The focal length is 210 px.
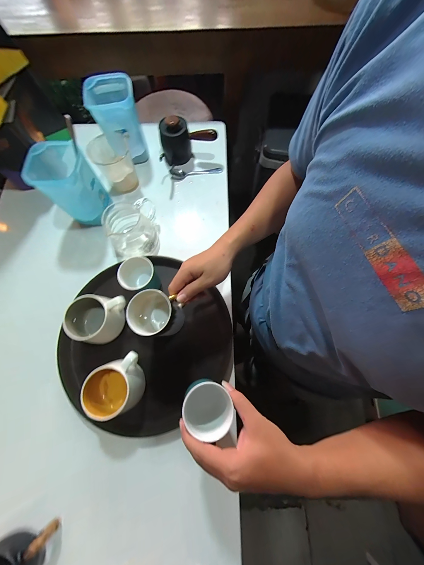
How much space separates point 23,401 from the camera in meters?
0.494

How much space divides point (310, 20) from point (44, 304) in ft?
2.942

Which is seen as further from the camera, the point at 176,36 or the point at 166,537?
the point at 176,36

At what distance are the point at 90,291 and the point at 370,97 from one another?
517 millimetres

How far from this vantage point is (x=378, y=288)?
17.1 cm

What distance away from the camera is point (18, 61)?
42.2 cm

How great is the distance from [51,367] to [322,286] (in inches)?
26.02

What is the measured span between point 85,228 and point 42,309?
23.2 cm

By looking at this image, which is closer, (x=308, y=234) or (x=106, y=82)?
(x=308, y=234)

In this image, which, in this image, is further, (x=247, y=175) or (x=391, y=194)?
(x=247, y=175)

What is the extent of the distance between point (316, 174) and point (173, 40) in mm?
539

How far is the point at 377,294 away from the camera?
17.3cm

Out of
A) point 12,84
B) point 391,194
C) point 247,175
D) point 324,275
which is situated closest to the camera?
point 391,194

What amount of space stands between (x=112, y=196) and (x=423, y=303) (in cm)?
60.0

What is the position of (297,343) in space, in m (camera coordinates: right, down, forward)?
(0.128, 0.091, 0.308)

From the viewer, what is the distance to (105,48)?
517 mm

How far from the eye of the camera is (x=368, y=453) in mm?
240

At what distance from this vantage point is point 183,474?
48.1cm

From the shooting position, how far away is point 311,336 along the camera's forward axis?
0.283 m

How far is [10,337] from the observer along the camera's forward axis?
1.608 ft

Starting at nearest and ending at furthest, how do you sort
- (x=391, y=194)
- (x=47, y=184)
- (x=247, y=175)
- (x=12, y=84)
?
(x=391, y=194), (x=47, y=184), (x=12, y=84), (x=247, y=175)

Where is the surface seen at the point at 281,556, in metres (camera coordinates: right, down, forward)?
(0.346, 1.365, 1.031)

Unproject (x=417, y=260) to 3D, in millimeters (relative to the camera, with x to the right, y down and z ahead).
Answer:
(143, -16, 144)
